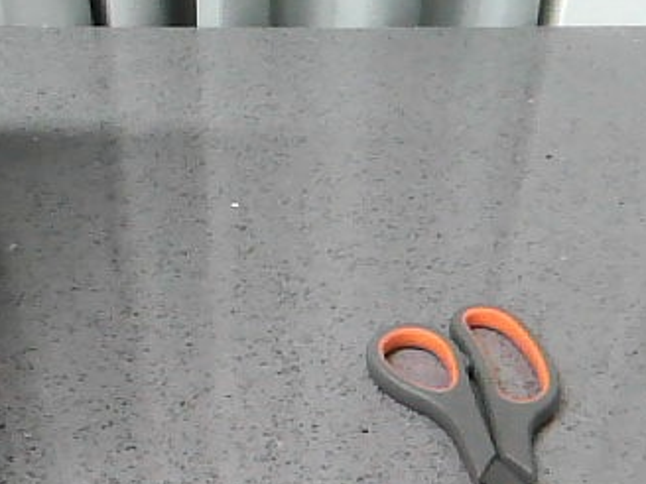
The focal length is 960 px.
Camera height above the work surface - 28.2 cm
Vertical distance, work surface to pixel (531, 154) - 0.0 cm
